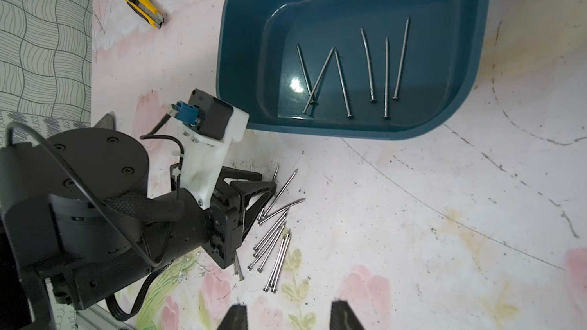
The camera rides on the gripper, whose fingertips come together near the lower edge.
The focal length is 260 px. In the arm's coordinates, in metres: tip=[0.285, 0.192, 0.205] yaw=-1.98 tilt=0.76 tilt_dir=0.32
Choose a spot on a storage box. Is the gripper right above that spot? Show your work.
Storage box: at (239, 59)
Spot straight below the gripper: (393, 237)
Gap right in the picture ≈ -0.163 m
Gap up in the picture ≈ 0.188 m
Picture right, in the arm's axes = (cos(yaw), sin(yaw)) = (cos(-1.98), sin(-1.98)) = (-0.398, -0.917)
Picture up, in the arm's axes = (-sin(yaw), cos(yaw)) = (0.917, -0.398)
Move = gap right × picture right + gap up × picture up = -0.163 × (-0.398, -0.917) + 0.188 × (0.917, -0.398) = (0.237, 0.075) m
Target = tip + move = (0.285, 0.192) + (0.237, 0.075) = (0.522, 0.267) m
Distance to move = √(0.237² + 0.075²) = 0.249 m
Lined up (within 0.02 m)? 0.249 ≥ 0.02, so no
